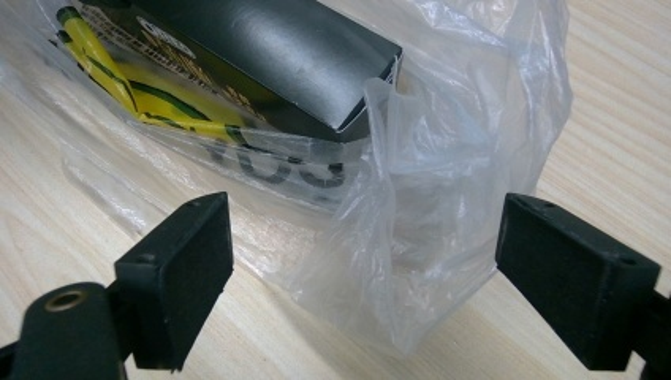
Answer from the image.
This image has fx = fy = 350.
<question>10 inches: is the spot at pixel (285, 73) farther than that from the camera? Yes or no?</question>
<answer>No.</answer>
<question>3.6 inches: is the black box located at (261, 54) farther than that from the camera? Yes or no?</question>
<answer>Yes.</answer>
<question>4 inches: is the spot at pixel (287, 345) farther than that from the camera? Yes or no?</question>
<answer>Yes.</answer>
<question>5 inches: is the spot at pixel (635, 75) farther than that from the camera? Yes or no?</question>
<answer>Yes.</answer>
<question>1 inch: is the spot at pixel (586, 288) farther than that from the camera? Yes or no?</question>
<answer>Yes.</answer>
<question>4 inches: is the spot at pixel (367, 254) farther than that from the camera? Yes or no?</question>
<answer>Yes.</answer>
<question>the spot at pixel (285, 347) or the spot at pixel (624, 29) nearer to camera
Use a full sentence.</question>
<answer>Depth-wise, of the spot at pixel (285, 347) and the spot at pixel (624, 29), the nearer is the spot at pixel (285, 347).</answer>
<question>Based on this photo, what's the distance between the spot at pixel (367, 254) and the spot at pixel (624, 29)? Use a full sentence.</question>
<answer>The actual distance between the spot at pixel (367, 254) and the spot at pixel (624, 29) is close to 8.3 inches.</answer>
